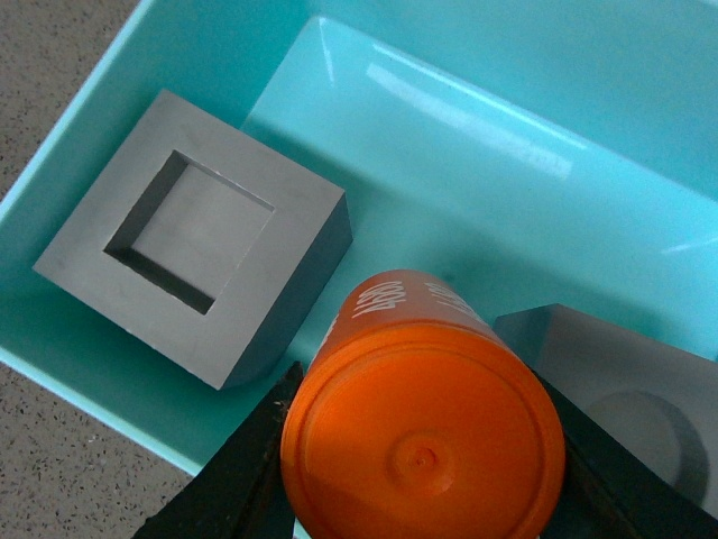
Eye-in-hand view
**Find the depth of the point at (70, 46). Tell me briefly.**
28.6 cm from the camera.

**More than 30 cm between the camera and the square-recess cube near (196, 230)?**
Nope.

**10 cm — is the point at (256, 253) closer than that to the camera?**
Nope.

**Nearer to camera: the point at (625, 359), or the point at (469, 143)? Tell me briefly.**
The point at (625, 359) is nearer the lens.

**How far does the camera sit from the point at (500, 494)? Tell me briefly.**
Maybe 7.1 cm.

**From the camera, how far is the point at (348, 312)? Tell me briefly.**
Roughly 10.6 cm from the viewpoint.

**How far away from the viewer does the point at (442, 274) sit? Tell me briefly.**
The camera is 24.8 cm from the point at (442, 274).

